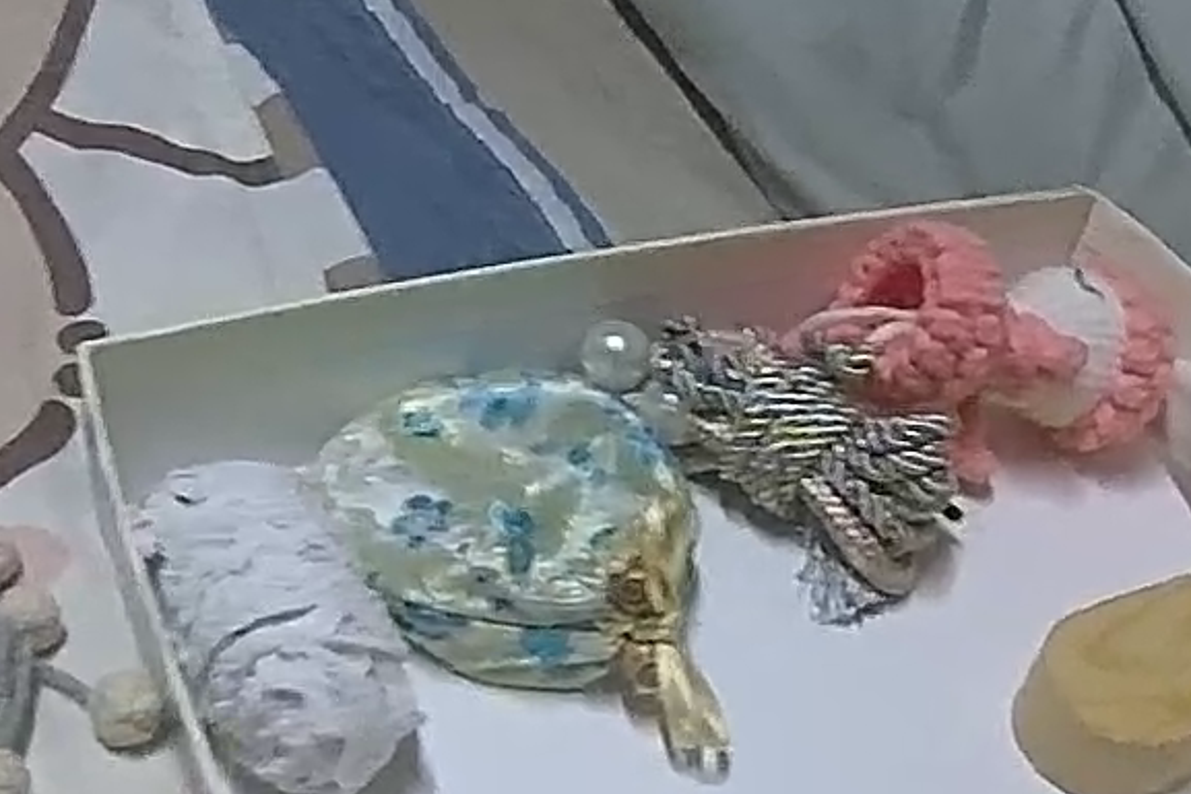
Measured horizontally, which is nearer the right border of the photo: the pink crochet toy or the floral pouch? the pink crochet toy
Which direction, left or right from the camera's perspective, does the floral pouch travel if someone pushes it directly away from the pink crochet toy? left
